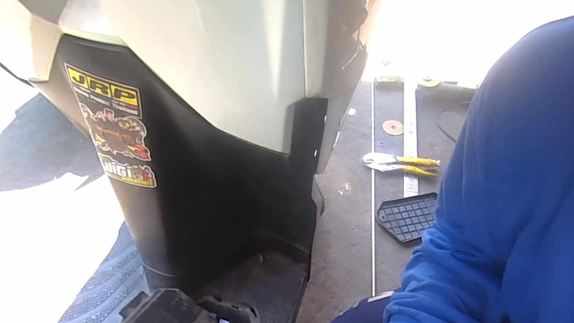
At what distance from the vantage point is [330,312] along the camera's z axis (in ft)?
2.293

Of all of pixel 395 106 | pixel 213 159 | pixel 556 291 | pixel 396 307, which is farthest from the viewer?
pixel 395 106

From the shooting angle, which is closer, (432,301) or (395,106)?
(432,301)

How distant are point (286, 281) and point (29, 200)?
876mm

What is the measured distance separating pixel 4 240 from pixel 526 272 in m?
1.177

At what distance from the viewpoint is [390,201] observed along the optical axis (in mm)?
850

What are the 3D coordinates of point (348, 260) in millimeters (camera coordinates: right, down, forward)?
(152, 245, 762)

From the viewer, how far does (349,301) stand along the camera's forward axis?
2.332 ft

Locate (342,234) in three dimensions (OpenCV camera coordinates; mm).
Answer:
(144, 191, 804)

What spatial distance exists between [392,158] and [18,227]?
3.633 feet

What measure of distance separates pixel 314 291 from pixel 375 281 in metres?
0.145

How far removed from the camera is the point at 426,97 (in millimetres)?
1054

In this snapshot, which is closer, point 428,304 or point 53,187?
point 428,304

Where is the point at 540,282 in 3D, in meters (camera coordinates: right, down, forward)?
(0.190, 0.091, 0.232)

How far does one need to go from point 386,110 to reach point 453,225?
0.782 meters

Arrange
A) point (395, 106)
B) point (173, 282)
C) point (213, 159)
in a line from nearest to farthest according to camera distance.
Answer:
point (213, 159)
point (173, 282)
point (395, 106)

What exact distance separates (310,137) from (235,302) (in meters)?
0.310

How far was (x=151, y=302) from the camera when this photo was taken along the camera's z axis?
0.267 meters

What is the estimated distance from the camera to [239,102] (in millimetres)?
435

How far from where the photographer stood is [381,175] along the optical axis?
909 millimetres

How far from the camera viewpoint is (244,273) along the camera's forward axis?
1.589 ft

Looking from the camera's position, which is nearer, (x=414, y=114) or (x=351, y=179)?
(x=351, y=179)

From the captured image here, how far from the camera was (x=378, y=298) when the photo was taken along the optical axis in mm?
438
